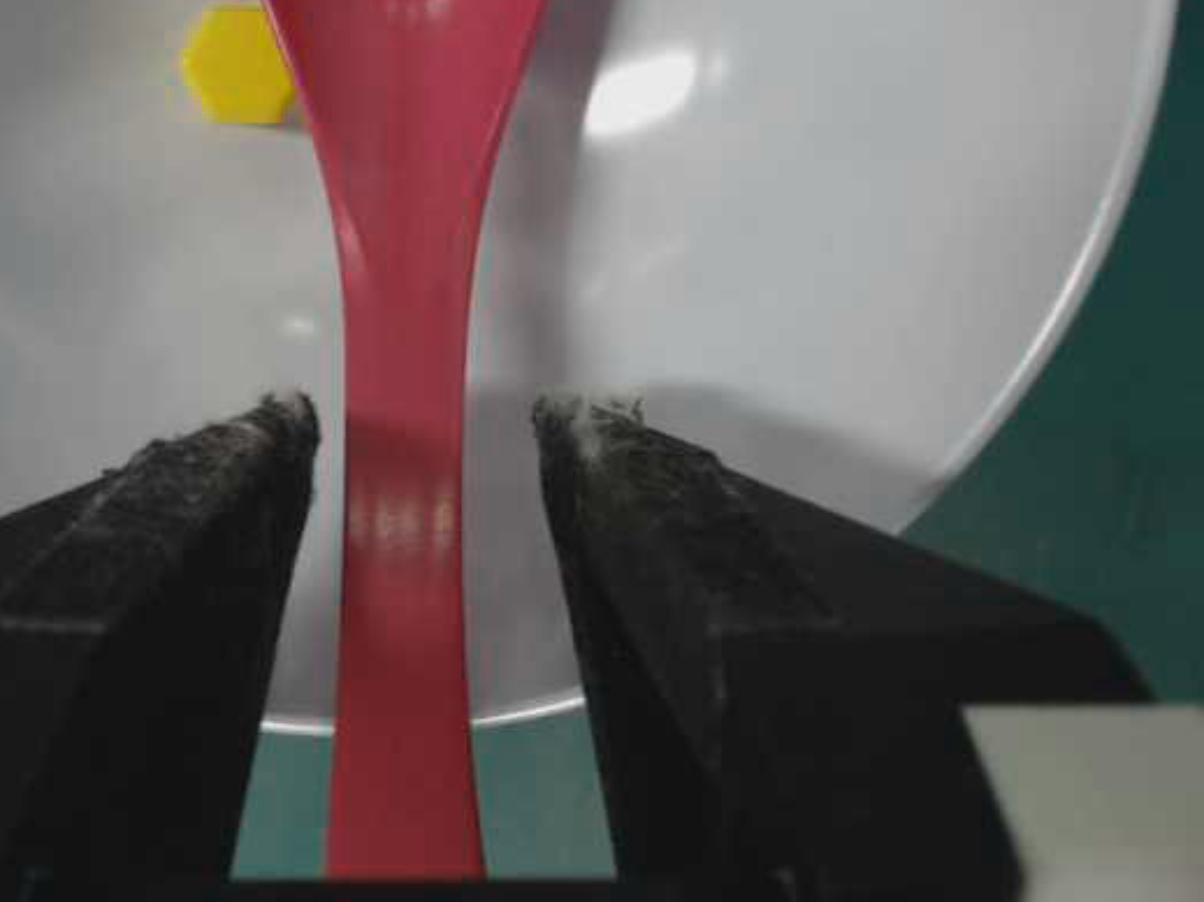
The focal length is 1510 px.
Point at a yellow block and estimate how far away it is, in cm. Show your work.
Location: (235, 66)
Endpoints: (208, 9), (258, 124)
Span in the image = sqrt((258 - 208)^2 + (124 - 9)^2) = 125 px
Actual span ≈ 1.5 cm
Distance = focal length * actual span / span in the image = 1510 * 1.5 / 125 = 18.1 cm
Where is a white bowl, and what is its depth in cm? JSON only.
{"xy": [833, 137], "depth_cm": 17.2}
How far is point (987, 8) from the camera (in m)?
0.15
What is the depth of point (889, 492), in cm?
15.5
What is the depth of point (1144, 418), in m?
0.21
